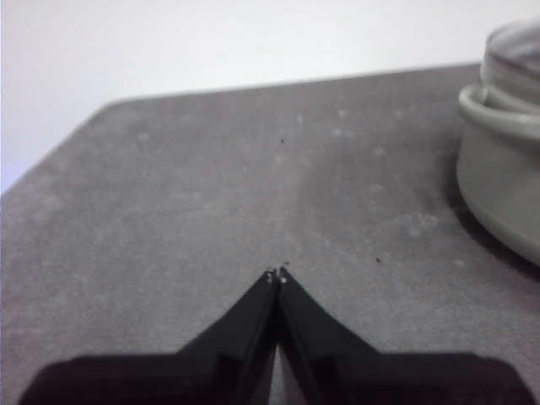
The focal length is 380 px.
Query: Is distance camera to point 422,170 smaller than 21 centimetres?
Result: No
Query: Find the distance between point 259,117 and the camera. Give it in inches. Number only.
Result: 23.5
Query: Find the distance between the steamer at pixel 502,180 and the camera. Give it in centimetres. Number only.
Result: 26.1
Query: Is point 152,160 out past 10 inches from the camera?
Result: Yes
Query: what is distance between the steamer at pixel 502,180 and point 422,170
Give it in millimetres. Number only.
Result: 149
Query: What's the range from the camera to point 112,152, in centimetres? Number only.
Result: 54.1
